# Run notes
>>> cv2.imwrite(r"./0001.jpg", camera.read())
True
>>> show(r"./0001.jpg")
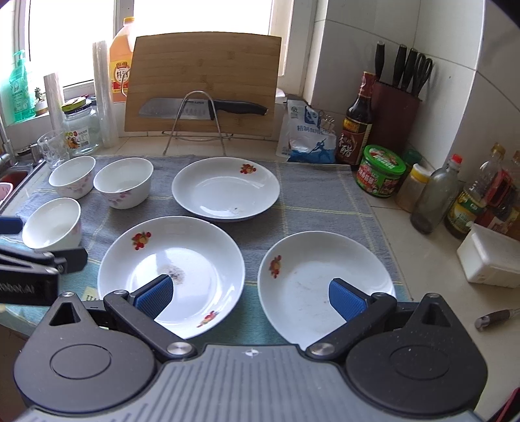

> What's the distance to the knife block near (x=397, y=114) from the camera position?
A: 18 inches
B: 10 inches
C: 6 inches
A
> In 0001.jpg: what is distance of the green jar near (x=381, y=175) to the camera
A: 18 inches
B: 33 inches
A
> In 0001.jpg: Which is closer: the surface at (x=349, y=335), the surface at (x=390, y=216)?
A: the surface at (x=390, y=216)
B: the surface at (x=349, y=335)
B
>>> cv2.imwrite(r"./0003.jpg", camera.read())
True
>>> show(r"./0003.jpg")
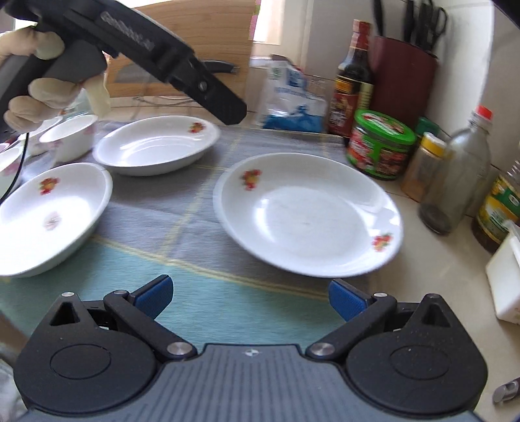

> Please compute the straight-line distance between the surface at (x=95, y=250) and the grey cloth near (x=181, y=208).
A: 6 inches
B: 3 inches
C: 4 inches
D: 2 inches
C
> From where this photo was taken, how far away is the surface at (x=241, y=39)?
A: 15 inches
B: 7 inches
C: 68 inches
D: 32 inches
A
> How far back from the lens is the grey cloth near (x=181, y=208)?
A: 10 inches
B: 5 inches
A
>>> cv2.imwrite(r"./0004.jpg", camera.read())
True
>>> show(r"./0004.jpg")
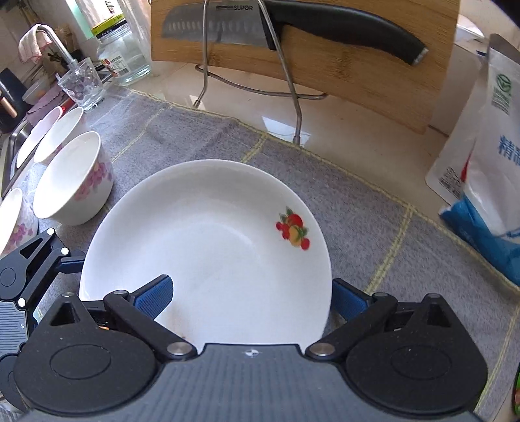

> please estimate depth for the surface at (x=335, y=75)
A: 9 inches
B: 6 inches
B
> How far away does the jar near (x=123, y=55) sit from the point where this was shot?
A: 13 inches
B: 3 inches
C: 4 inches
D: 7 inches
A
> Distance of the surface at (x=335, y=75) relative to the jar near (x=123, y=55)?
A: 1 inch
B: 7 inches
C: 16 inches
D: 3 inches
C
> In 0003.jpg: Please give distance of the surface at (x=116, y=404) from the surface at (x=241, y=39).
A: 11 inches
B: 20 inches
B
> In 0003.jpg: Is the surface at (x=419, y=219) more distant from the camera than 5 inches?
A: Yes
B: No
A
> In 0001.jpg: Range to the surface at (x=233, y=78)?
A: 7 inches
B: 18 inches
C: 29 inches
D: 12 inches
B
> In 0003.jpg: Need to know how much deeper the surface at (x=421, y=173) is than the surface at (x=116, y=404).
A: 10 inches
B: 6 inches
A
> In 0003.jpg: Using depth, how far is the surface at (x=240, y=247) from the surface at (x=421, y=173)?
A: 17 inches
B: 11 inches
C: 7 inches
B
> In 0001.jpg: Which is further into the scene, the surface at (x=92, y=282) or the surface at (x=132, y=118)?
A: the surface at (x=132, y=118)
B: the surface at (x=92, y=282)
A
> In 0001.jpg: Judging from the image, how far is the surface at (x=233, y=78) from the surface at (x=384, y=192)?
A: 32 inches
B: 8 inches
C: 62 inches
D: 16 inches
D
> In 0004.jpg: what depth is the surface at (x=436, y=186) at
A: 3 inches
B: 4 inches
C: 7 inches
C
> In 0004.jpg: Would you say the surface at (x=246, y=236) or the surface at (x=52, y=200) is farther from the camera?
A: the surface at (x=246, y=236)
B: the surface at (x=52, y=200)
B
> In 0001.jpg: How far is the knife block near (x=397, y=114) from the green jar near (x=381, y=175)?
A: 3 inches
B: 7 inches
B
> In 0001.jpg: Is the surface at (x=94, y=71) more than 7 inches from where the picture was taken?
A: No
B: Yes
B
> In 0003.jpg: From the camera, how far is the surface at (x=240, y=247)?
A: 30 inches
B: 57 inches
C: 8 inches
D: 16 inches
C
